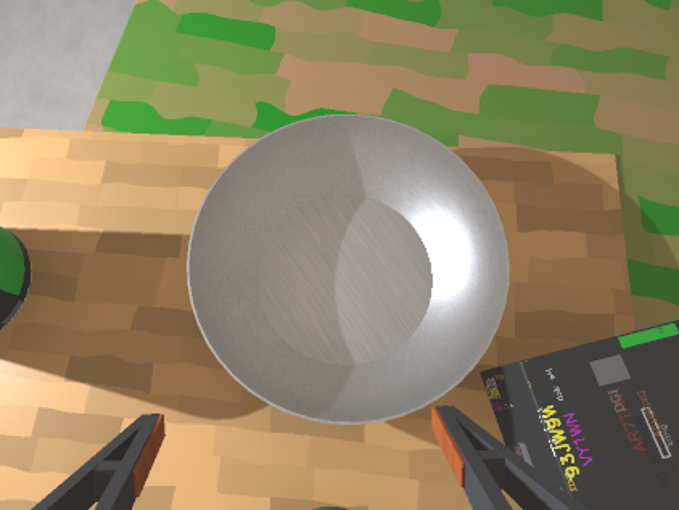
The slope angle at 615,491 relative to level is 0°.
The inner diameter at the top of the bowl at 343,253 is 15.5 cm.
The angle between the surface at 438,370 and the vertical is 32°.
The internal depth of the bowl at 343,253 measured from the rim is 4.4 cm.
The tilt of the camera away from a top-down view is 16°.
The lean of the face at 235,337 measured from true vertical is 37°.
